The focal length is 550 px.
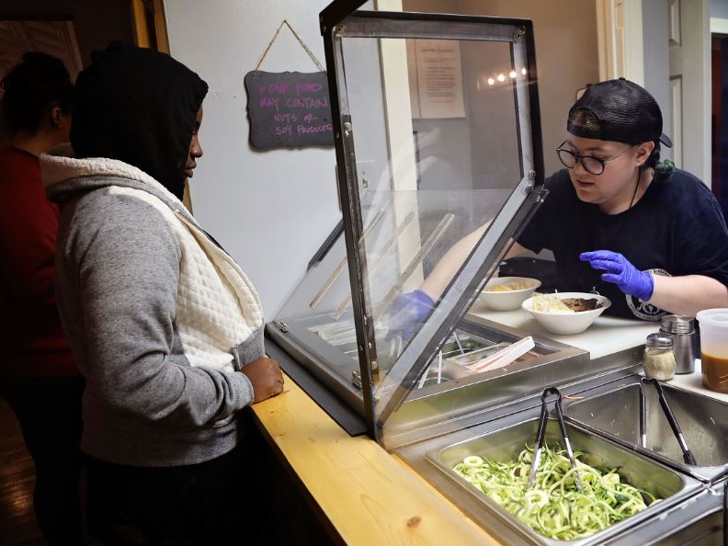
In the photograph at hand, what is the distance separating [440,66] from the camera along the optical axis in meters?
1.21

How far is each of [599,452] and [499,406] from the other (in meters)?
0.22

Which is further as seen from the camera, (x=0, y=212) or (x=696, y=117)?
(x=696, y=117)

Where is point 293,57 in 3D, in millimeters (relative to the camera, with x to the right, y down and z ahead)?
(-264, -808, 2072)

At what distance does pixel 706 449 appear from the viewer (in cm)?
110

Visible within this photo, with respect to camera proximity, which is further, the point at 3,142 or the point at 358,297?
the point at 3,142

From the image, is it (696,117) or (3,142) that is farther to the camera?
(3,142)

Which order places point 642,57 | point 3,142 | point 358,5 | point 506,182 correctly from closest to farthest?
1. point 358,5
2. point 506,182
3. point 642,57
4. point 3,142

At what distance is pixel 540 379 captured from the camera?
1.23 meters

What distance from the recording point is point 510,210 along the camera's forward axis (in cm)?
114

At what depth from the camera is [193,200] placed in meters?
1.97

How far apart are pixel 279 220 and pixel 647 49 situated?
2165 millimetres

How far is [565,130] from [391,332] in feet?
3.22

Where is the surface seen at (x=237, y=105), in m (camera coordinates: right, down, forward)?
(-0.46, -0.61, 2.00)

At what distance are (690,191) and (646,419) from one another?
879 millimetres

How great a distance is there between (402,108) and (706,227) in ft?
3.40

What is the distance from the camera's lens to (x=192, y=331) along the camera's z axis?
3.83 feet

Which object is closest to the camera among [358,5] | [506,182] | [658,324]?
[358,5]

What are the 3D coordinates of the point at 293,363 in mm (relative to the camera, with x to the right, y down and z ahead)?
(-204, 262, 1600)

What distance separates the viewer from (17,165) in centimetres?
174

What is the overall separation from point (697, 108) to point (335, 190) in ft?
7.14

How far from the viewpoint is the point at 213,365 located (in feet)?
3.93

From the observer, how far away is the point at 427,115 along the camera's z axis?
4.18ft
